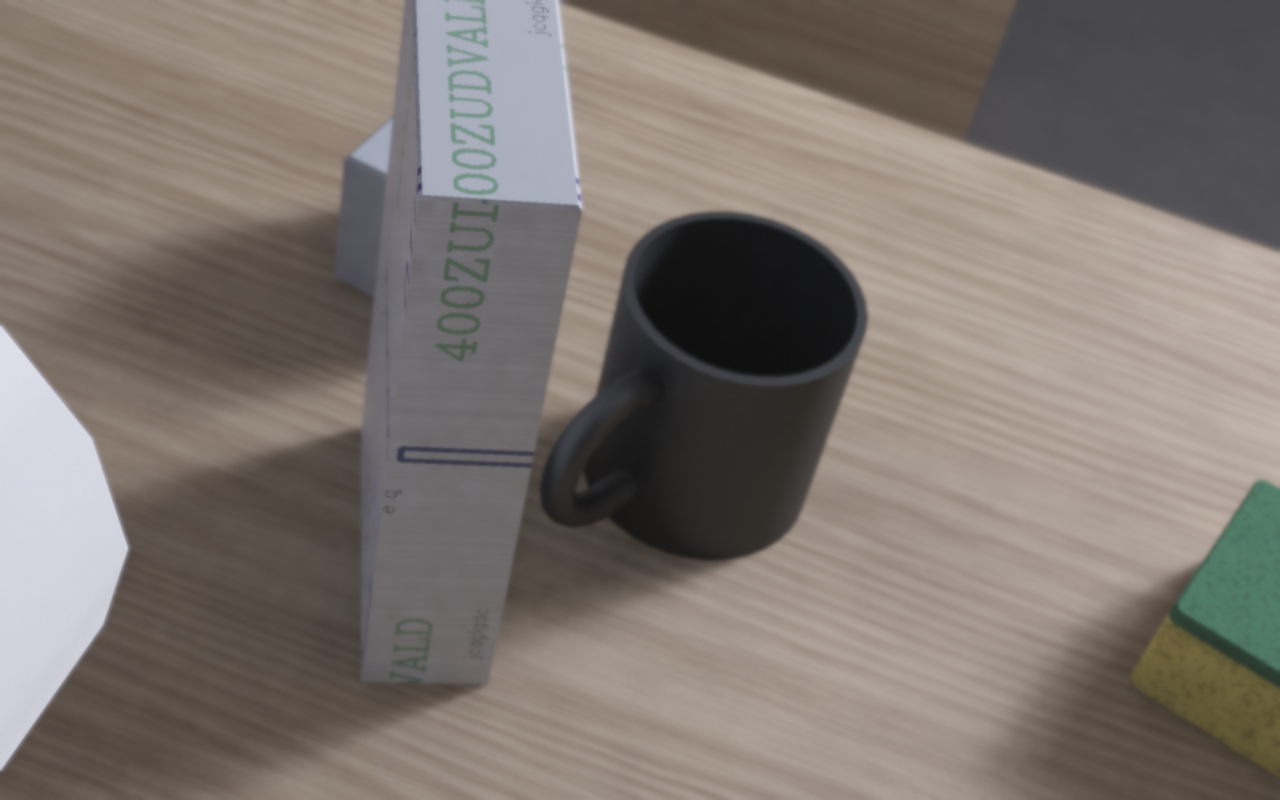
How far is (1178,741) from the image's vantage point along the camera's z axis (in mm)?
558

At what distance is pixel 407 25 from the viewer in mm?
461

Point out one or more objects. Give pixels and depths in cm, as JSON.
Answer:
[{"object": "box", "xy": [462, 327], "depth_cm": 42.9}]

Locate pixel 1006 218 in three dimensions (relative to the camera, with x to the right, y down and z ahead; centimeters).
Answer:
(13.4, -6.6, 71.0)

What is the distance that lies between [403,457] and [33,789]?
13.0cm

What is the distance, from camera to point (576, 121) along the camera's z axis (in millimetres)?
706

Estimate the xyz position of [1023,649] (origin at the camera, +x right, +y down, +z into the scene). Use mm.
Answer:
(113, 73, 572)

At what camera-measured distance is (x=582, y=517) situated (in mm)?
544

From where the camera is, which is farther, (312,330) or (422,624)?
(312,330)

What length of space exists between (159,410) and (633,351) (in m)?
0.15

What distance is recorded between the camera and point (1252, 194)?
185.6 cm

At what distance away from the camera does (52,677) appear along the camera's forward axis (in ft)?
1.01

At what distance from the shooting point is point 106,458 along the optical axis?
562 millimetres

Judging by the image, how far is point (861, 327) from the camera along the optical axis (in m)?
0.54

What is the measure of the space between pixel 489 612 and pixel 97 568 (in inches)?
8.23

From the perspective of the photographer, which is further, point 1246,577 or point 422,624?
point 1246,577

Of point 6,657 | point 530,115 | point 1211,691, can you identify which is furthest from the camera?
point 1211,691

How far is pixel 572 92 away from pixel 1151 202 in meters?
1.22
